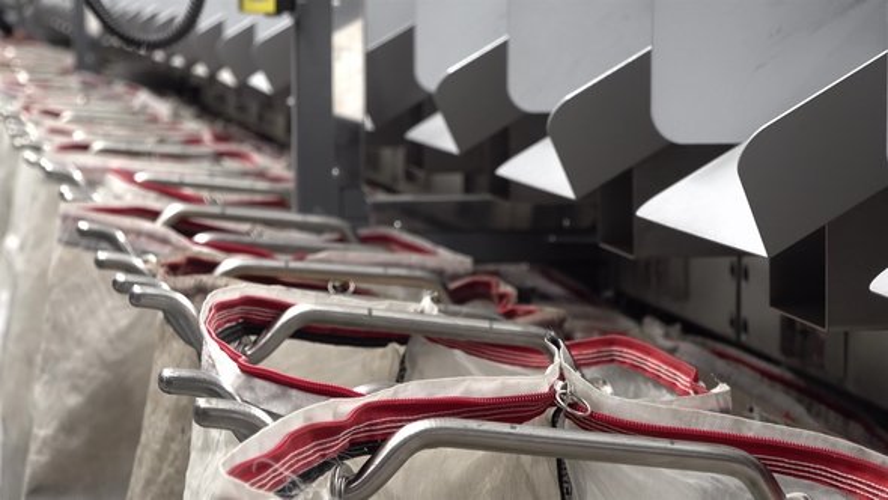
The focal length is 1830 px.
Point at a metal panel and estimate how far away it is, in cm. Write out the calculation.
Location: (595, 133)
Edges: (535, 187), (649, 83)
Apparent size = sqrt((649 - 535)**2 + (187 - 83)**2) = 154 px
True size ~ 24.0 cm
Depth = focal length * true size / apparent size = 1830 * 24.0 / 154 = 285.2 cm
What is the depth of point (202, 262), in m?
3.11
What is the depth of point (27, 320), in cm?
385.1
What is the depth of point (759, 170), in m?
2.29
